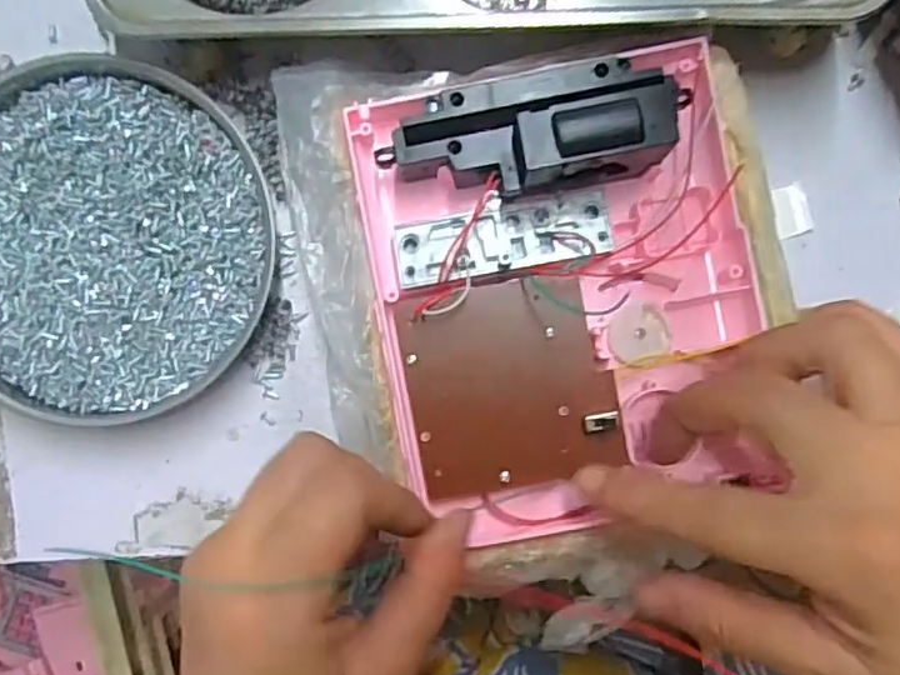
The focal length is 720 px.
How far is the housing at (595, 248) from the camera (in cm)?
24.8
